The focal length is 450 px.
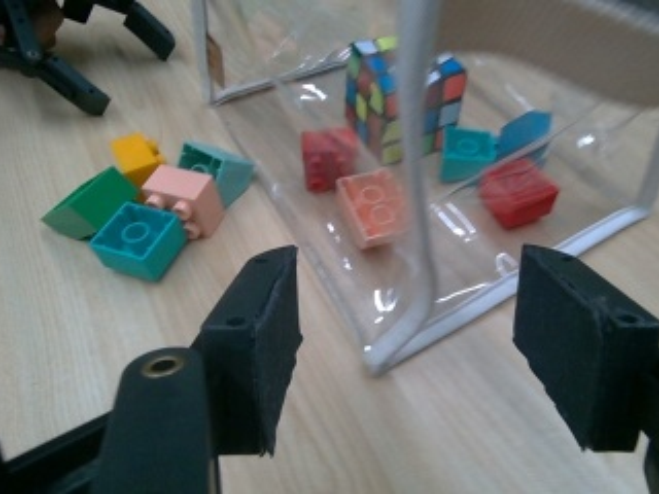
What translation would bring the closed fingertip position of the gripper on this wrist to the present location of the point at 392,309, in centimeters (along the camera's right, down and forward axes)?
(1.3, 2.5, 11.6)

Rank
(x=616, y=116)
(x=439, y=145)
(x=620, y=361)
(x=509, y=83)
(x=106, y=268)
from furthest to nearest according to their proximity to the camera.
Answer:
(x=509, y=83) → (x=616, y=116) → (x=439, y=145) → (x=106, y=268) → (x=620, y=361)

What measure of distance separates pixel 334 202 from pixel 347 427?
13.4 centimetres

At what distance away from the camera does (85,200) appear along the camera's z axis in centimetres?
23.8

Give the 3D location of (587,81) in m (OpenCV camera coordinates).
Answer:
(0.062, -0.040, 0.102)

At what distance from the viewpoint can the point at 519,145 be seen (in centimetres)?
26.6

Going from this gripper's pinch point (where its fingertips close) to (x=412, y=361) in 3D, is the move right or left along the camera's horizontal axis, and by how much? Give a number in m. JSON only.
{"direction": "right", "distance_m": 0.021}

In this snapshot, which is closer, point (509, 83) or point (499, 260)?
point (499, 260)

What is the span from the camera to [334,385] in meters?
0.204

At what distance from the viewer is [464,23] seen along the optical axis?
9.8cm

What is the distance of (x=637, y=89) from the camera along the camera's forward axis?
0.099 meters

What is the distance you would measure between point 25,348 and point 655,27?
0.877ft

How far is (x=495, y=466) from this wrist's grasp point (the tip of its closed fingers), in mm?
119

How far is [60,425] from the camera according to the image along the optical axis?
0.657ft

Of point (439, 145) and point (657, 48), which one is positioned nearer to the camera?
point (657, 48)

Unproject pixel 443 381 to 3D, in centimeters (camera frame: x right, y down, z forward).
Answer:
(5.3, 6.2, 20.2)

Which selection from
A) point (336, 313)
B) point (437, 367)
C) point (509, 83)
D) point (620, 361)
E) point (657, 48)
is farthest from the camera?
point (509, 83)

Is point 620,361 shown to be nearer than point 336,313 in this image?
Yes

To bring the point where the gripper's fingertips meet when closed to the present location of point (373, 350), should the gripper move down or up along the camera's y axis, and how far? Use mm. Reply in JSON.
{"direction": "down", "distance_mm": 41}

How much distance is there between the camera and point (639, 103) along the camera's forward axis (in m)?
0.103

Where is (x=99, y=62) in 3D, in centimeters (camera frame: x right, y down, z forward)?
(-18.8, -15.2, 38.7)

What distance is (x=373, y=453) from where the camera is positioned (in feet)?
0.607

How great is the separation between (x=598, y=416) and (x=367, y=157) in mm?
249

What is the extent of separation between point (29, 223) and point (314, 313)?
0.584ft

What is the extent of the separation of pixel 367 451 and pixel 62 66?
306mm

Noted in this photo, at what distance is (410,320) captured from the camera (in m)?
0.187

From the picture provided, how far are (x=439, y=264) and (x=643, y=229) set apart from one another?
13.0 centimetres
